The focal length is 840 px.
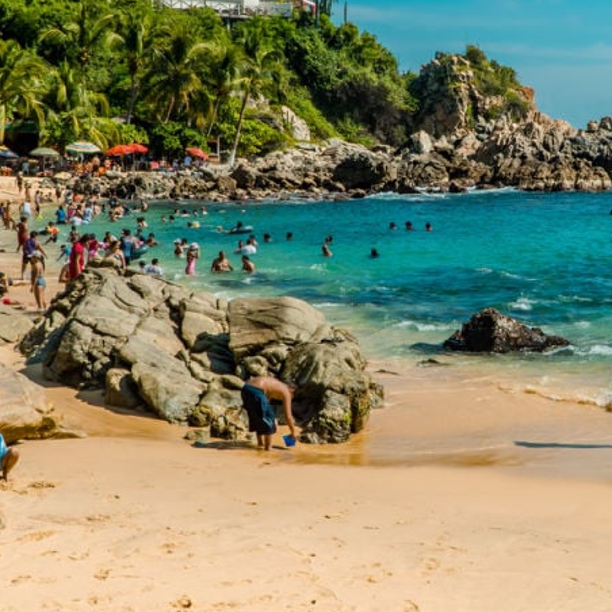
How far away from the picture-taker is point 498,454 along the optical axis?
11.8 m

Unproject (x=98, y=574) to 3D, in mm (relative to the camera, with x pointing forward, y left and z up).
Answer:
(6947, 1635, -2101)

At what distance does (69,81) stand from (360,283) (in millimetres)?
40081

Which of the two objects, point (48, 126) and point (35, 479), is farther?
point (48, 126)

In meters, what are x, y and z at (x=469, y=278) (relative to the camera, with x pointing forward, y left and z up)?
(28.71, -5.58, 0.97)

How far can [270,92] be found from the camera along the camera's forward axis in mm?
70310

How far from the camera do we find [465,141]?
77.9 m

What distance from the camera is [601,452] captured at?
11646 mm

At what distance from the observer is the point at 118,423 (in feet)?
41.3

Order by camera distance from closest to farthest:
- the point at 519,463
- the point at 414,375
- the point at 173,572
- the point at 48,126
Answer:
the point at 173,572 → the point at 519,463 → the point at 414,375 → the point at 48,126

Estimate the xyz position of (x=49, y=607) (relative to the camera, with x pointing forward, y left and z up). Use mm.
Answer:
(6290, 1819, -2122)

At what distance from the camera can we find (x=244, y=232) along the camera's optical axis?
130 feet

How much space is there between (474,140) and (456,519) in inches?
2886

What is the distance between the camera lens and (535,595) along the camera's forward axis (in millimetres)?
6797

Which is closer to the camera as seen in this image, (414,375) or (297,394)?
(297,394)

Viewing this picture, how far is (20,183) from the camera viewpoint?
49.8m

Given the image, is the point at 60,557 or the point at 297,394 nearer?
the point at 60,557

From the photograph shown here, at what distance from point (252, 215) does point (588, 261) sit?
70.3 feet

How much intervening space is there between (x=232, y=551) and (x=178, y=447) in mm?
4218

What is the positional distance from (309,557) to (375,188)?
57243 millimetres

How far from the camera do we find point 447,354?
18156 mm

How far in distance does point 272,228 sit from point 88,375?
95.8 ft

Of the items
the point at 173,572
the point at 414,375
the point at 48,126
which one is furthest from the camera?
the point at 48,126
